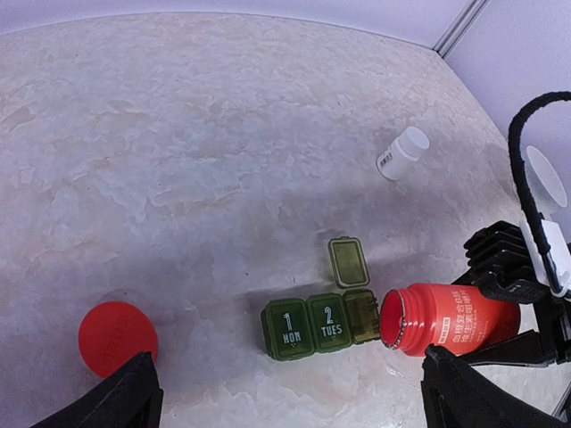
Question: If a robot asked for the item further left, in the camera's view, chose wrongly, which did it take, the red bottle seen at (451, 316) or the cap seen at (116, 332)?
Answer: the red bottle

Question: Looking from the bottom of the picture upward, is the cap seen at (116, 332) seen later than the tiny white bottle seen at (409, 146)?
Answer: no

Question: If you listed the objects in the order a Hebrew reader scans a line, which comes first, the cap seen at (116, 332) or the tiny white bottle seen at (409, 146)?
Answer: the tiny white bottle

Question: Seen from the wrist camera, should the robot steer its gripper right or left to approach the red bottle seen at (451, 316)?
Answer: right

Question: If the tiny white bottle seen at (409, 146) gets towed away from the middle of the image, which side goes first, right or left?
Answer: right

